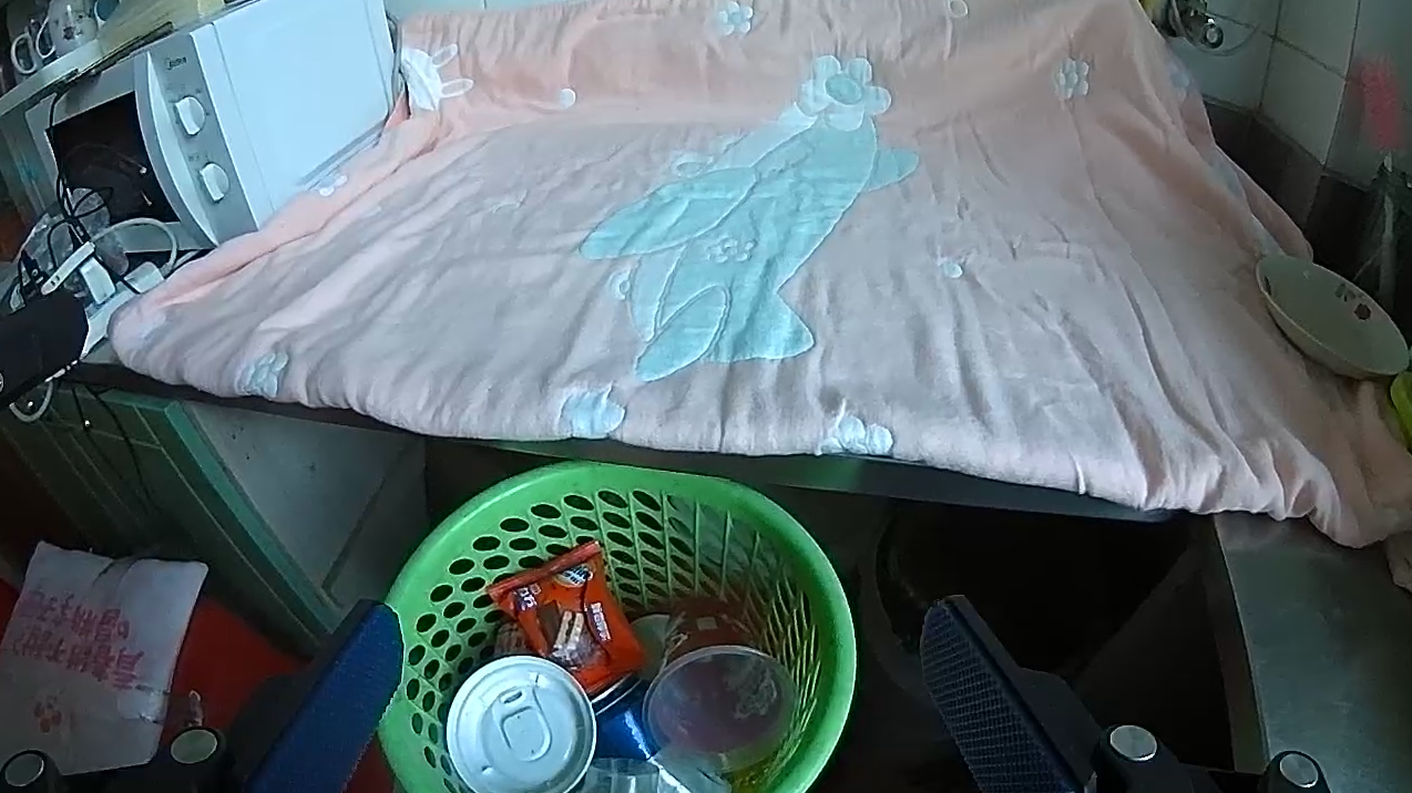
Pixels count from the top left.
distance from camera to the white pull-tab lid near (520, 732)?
0.377 m
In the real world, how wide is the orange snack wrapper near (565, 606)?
0.068 m
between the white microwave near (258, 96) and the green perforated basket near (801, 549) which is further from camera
the white microwave
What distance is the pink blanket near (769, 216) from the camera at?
0.544 m
